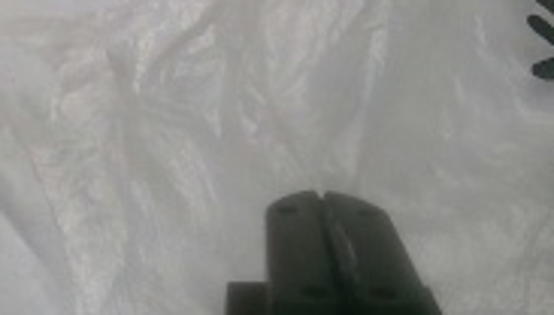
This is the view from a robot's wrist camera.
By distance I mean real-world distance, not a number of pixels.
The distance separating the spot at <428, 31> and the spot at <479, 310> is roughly 3.5 inches.
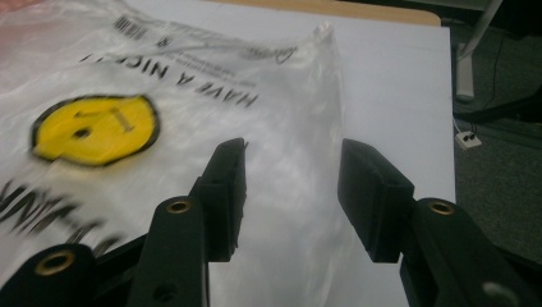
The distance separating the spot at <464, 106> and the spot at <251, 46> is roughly 50.9 inches.
